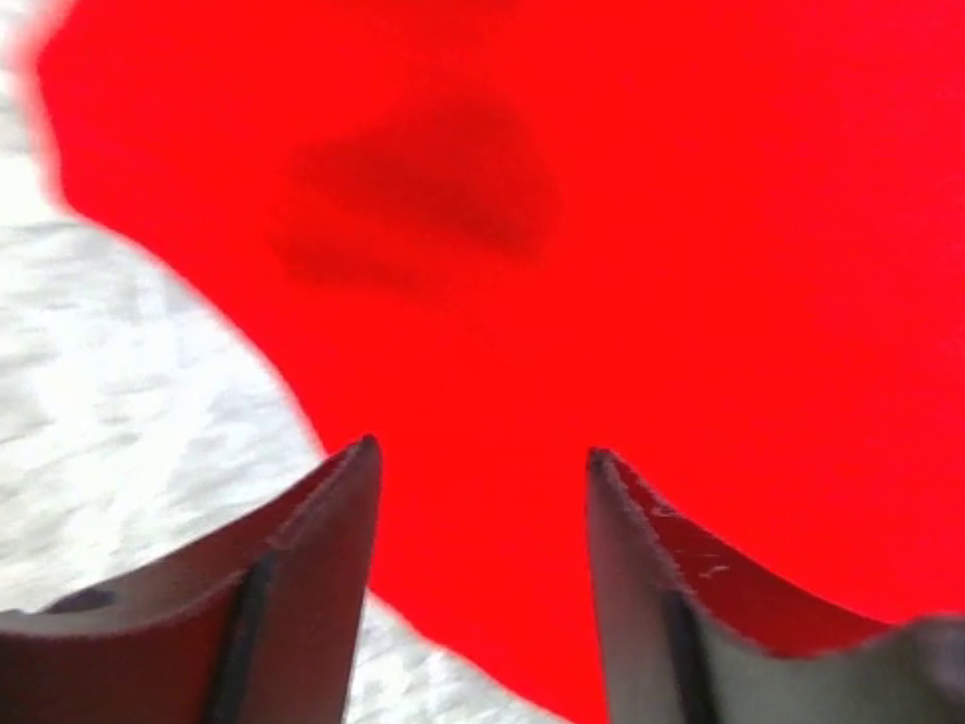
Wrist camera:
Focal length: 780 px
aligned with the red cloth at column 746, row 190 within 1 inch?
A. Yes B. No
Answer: B
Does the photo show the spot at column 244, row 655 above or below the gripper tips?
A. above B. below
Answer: B
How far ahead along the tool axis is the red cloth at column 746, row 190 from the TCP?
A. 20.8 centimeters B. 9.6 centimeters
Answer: B
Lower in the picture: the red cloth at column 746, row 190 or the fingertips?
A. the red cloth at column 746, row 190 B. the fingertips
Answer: B
